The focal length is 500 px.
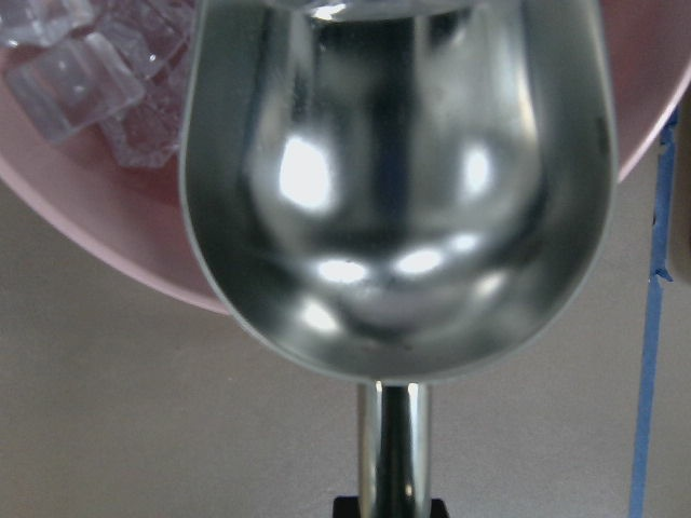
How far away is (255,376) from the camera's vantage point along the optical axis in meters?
0.239

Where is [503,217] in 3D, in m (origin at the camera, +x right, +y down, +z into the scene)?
(0.041, -0.011, 0.131)

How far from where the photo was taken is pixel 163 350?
0.742ft

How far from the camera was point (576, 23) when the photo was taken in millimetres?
132

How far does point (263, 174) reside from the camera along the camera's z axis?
134 millimetres

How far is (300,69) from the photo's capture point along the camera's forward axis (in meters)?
0.141

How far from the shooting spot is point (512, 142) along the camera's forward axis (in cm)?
13.4

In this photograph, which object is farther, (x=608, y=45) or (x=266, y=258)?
(x=608, y=45)

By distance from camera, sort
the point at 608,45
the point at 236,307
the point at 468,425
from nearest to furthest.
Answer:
the point at 236,307, the point at 608,45, the point at 468,425

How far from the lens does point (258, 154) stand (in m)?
0.135

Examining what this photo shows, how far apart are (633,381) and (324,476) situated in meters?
0.187

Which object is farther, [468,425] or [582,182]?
[468,425]

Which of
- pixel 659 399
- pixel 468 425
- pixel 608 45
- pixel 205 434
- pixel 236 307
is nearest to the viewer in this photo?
pixel 236 307

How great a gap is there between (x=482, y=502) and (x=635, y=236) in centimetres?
17.2

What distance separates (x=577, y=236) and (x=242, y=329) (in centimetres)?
15.4

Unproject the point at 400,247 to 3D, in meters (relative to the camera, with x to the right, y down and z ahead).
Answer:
(0.014, -0.003, 0.131)

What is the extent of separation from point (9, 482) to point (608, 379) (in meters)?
0.312

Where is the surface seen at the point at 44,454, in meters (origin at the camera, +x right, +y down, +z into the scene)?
(-0.137, 0.090, 0.226)

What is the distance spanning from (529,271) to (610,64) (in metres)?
0.080

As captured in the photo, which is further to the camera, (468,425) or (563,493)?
(563,493)

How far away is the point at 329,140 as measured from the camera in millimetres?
138

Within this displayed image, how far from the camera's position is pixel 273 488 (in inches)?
10.08

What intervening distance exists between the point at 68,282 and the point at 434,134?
6.51 inches
